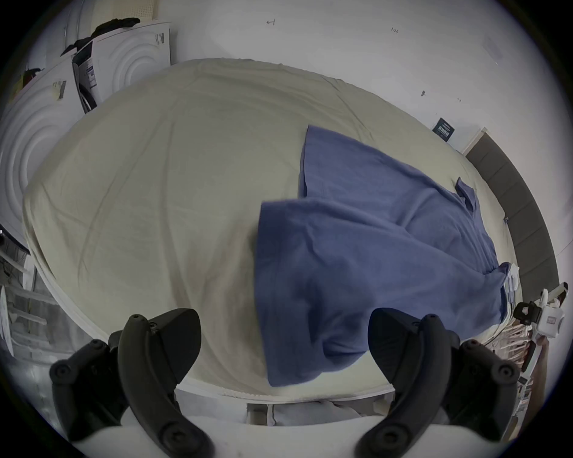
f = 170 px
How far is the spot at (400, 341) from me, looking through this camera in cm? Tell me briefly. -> 5.6 centimeters, roughly.
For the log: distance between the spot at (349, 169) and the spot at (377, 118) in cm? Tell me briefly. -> Approximately 34.6 centimeters.
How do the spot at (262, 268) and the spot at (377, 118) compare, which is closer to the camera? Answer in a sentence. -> The nearer one is the spot at (262, 268).
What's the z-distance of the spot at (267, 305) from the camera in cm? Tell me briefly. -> 11.7 centimeters.
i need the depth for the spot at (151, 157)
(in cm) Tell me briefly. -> Depth: 17.3 centimeters.
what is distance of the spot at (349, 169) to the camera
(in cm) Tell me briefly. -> About 22.1 centimeters.
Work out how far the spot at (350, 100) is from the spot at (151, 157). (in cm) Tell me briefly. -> 55.9 centimeters
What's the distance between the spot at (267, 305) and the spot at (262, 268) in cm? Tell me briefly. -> approx 2.8 centimeters
